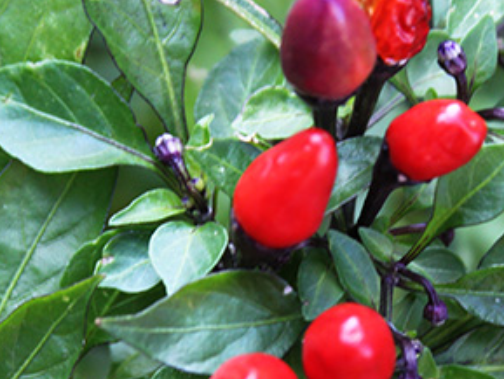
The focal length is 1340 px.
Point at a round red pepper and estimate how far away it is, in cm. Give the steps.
Position in the image: (286, 189)
Edges: (253, 238), (326, 133)
Size in pixels = √((326 - 253)² + (238 - 133)²) = 128 px
Real size ≈ 2.0 cm
Depth = focal length × real size / size in pixels = 1340 × 2.0 / 128 = 20.9 cm
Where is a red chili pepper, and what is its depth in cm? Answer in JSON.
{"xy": [398, 9], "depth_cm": 21.4}
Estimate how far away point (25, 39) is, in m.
0.263
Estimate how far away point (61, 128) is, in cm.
25.0
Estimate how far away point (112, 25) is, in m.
0.250
